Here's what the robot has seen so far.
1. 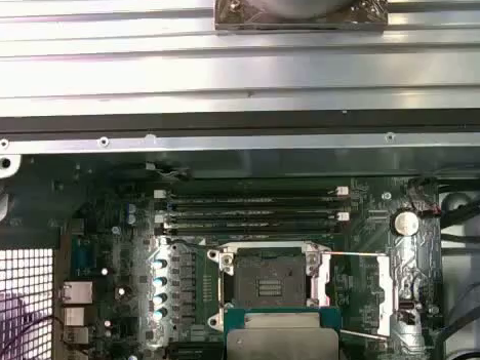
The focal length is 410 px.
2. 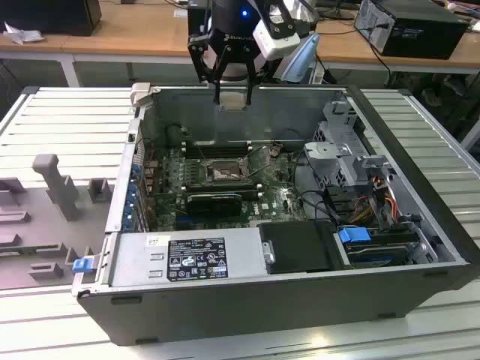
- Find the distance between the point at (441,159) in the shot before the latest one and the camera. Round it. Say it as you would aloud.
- twenty-eight centimetres
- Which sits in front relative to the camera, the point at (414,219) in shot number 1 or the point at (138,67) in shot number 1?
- the point at (414,219) in shot number 1
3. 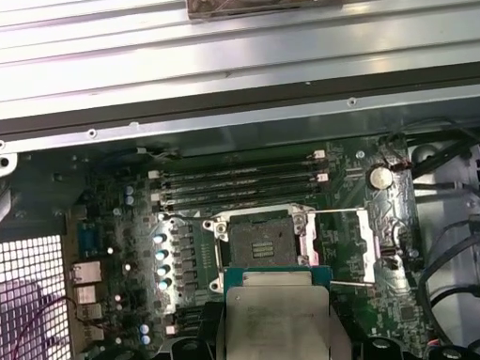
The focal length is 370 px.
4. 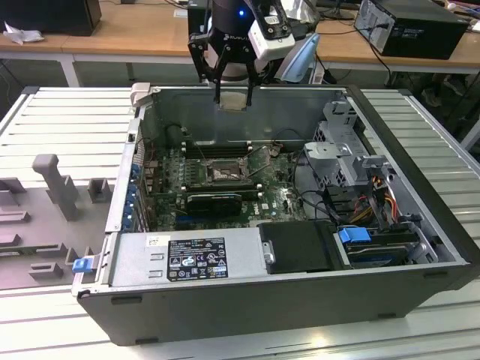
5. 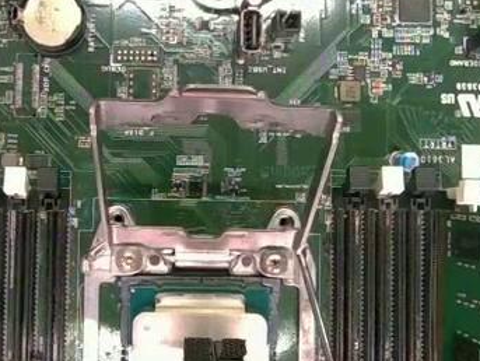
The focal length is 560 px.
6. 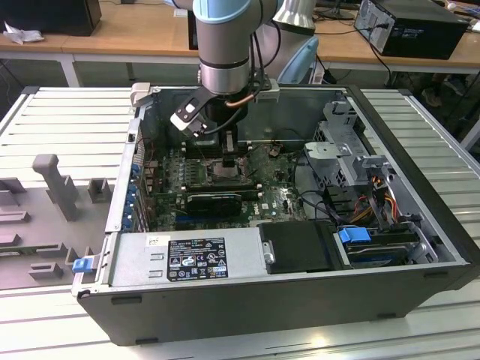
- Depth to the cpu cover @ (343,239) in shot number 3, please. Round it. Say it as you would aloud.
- thirty-three centimetres
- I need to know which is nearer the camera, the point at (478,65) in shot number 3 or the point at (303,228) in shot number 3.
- the point at (478,65) in shot number 3
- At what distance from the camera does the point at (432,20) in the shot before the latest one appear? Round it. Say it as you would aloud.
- nineteen centimetres
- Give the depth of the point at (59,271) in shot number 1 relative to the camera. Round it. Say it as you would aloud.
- thirty-one centimetres
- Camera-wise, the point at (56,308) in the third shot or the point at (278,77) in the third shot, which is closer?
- the point at (56,308) in the third shot
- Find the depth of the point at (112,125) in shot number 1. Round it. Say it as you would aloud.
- twenty centimetres
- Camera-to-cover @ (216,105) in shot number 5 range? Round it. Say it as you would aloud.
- thirteen centimetres
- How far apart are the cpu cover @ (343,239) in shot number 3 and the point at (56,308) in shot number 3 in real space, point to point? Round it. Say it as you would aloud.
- twenty-four centimetres
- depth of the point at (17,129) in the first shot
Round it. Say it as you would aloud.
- twenty-one centimetres
